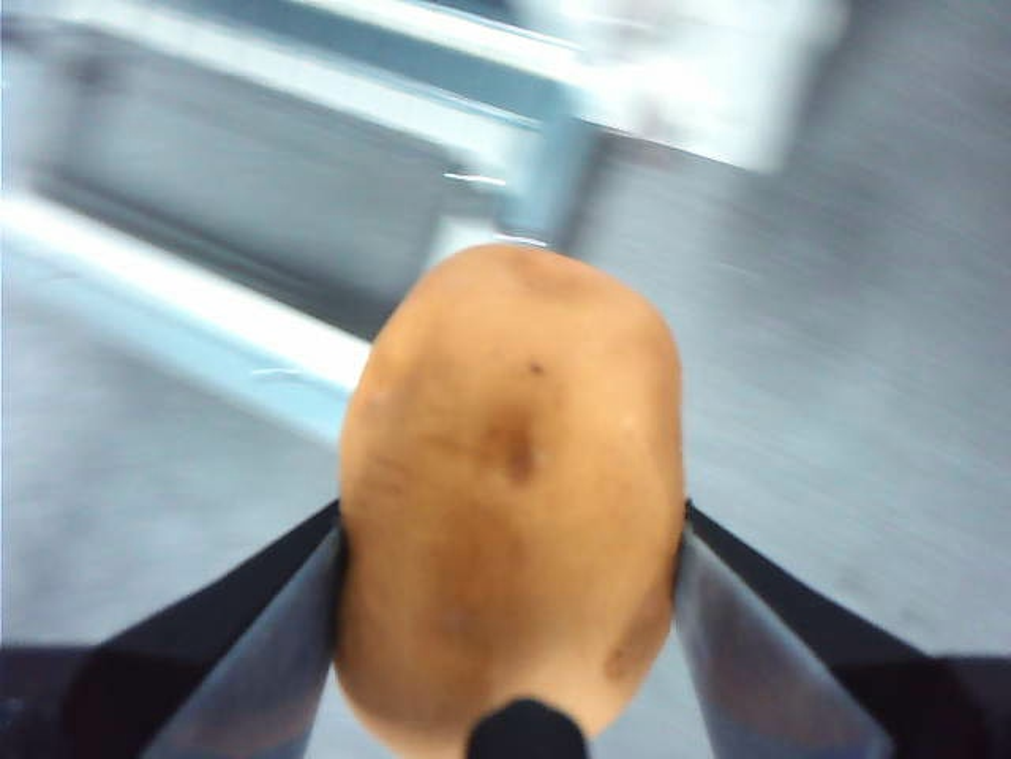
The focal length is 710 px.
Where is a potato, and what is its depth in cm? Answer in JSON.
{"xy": [514, 475], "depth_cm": 10.1}
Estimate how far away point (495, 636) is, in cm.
10.2
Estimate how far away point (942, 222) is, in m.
0.27
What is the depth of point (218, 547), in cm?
35.3
